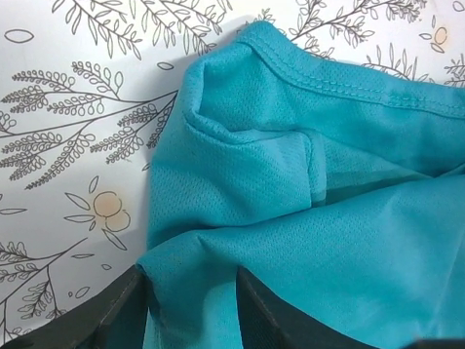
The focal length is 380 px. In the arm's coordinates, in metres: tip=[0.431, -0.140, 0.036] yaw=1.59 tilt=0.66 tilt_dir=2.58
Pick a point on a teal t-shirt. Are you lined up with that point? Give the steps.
Teal t-shirt: pixel (347, 235)
Going straight down, the gripper lands at: (189, 274)
Error right in the image: about 0.066 m
Error up in the image: about 0.012 m
Image right, in the arm's axes = (cos(yaw), sin(yaw)) = (cos(1.59), sin(1.59)) = (-0.019, 1.000)
Image up, in the arm's axes = (-sin(yaw), cos(yaw)) = (-1.000, -0.019)
Move = error right * image right + error up * image up = 0.066 * (-0.019, 1.000) + 0.012 * (-1.000, -0.019) = (-0.013, 0.066) m
Target = tip + move = (0.431, -0.140) + (-0.013, 0.066) = (0.418, -0.074) m
Distance to move = sqrt((-0.013)^2 + 0.066^2) = 0.067 m
Lined up (within 0.02 m)? 0.067 >= 0.02, so no
